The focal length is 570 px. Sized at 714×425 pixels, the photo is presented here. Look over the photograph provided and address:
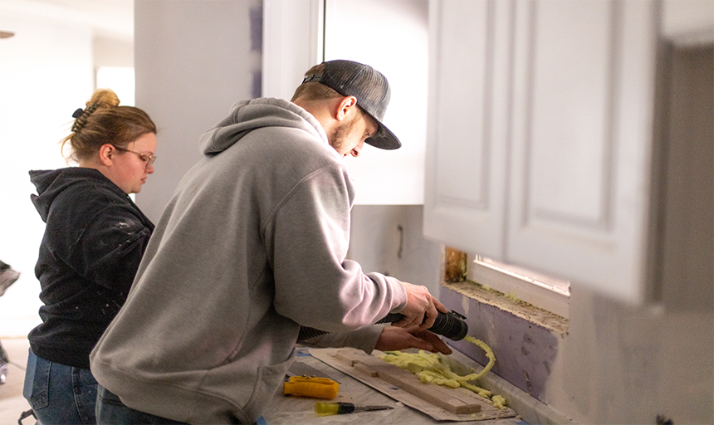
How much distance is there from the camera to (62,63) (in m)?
4.46

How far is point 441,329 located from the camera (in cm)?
157

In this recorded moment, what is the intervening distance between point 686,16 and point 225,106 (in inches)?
86.0

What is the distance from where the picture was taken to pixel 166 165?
2.51 m

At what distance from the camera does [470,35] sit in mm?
994

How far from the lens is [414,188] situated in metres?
1.93

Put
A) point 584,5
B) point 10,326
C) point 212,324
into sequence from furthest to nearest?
point 10,326
point 212,324
point 584,5

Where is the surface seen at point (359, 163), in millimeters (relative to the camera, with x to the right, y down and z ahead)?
(7, -165, 1920)

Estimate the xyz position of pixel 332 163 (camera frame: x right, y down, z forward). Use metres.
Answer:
(-0.04, -0.09, 1.03)

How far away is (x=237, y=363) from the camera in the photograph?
3.41ft

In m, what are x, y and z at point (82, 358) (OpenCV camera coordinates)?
(-0.73, 0.39, 1.51)

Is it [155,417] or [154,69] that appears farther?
[154,69]

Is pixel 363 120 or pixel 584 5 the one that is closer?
pixel 584 5

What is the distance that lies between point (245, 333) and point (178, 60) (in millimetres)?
1786

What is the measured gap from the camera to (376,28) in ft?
6.13

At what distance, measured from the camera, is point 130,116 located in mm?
1777

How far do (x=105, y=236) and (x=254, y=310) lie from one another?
0.68m

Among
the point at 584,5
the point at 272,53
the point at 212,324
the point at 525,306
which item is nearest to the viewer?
the point at 584,5

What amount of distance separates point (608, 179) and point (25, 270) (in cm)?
468

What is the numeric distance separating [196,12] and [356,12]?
97 centimetres

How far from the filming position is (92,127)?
1736mm

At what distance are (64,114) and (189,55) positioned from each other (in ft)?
8.37
